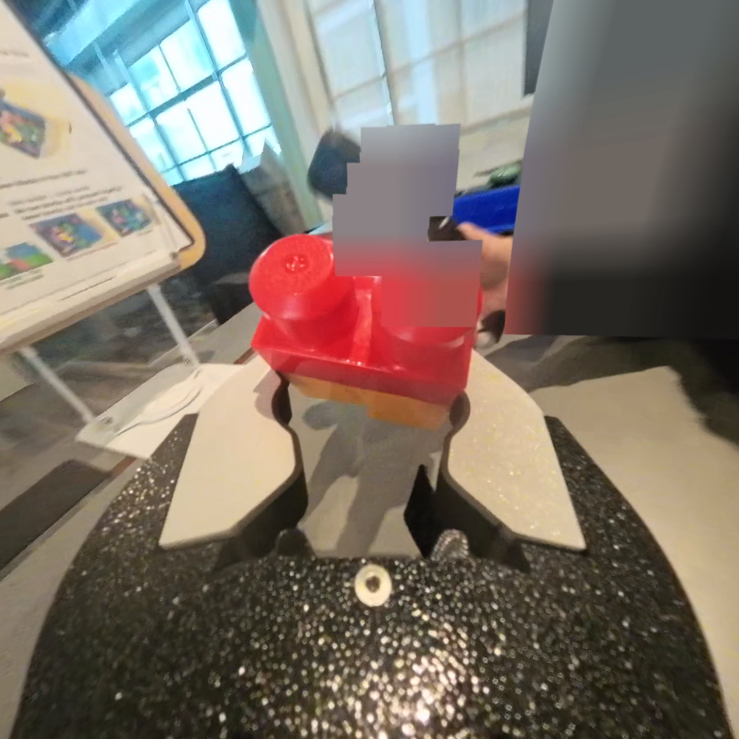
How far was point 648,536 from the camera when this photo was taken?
0.06 metres

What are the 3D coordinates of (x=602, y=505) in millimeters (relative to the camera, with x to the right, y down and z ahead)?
(50, 29, 66)

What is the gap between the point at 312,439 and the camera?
306 millimetres

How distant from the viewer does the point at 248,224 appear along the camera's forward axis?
4.118ft

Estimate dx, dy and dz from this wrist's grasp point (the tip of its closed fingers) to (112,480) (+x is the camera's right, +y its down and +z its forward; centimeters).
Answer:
(-27.8, 12.8, 19.0)

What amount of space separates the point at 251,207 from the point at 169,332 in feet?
6.91

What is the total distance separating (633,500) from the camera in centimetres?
19.2

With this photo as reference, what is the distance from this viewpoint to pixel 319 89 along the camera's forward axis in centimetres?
355.0

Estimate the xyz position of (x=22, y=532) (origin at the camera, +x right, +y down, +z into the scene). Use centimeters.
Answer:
(-33.8, 15.9, 30.3)

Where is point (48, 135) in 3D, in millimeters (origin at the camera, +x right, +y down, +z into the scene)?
(-338, -247, 327)

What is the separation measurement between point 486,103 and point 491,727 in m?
4.33

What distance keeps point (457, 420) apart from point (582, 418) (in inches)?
7.93

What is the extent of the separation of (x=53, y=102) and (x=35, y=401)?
10.229 ft

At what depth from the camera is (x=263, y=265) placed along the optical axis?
3.07 inches

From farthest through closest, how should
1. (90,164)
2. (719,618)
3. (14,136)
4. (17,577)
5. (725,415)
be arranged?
(90,164), (14,136), (17,577), (725,415), (719,618)

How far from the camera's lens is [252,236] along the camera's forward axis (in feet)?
4.13

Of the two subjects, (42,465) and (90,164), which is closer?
(90,164)

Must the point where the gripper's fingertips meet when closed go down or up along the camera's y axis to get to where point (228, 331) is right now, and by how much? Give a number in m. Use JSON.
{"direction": "up", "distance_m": 0.064}

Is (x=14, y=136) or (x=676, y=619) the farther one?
(x=14, y=136)

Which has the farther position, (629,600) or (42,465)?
(42,465)

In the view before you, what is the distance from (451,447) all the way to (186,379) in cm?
48.6

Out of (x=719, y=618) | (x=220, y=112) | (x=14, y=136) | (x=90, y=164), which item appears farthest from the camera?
(x=220, y=112)

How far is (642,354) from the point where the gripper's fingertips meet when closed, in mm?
288

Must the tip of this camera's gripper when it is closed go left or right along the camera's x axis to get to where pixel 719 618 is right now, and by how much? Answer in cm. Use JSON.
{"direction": "right", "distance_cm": 16.2}

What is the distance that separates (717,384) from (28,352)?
62.0 cm

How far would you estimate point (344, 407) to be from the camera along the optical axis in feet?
1.09

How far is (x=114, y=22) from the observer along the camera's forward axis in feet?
10.96
